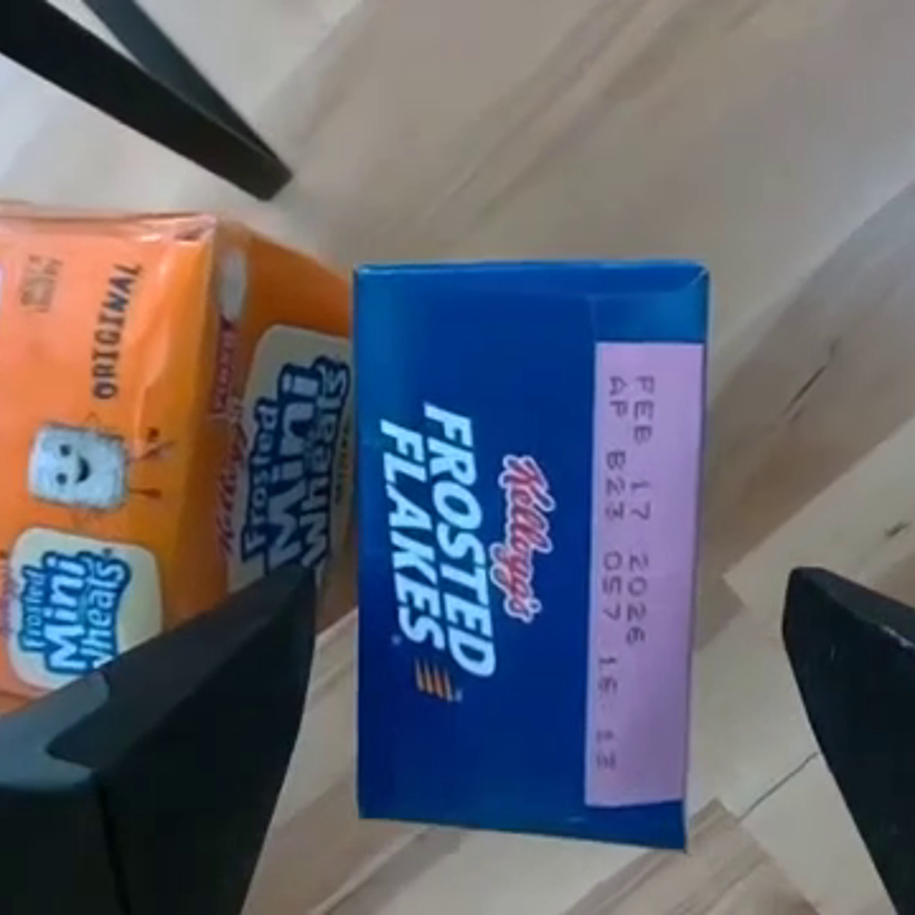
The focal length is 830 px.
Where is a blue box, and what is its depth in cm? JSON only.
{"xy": [527, 359], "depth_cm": 9.5}
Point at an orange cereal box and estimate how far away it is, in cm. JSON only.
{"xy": [138, 402], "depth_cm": 10.5}
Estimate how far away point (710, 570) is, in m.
0.215
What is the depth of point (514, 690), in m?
0.098
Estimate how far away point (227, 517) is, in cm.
12.5
